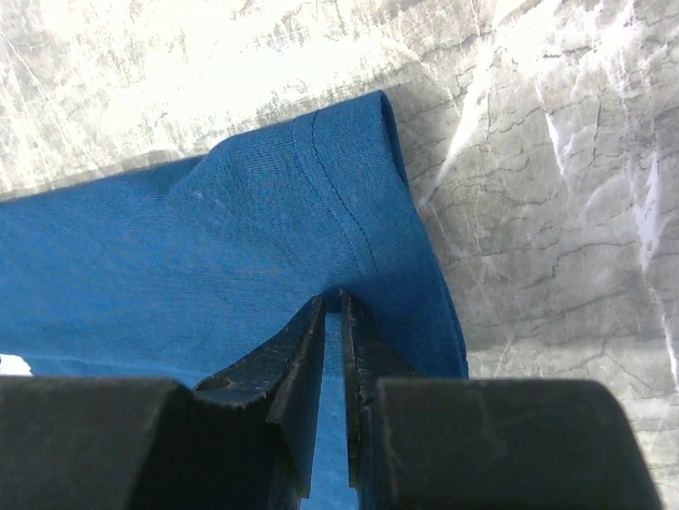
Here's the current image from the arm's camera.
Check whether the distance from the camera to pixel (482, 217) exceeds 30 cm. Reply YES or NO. NO
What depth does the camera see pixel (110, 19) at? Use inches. Pixel (110, 19) sits about 5.2 in away.
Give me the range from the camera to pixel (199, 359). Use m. 0.190 m.
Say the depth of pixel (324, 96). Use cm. The depth is 12.0 cm.
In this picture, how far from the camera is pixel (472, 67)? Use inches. Somewhere near 4.0 in.
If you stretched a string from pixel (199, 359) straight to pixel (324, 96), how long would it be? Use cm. Just about 12.9 cm.
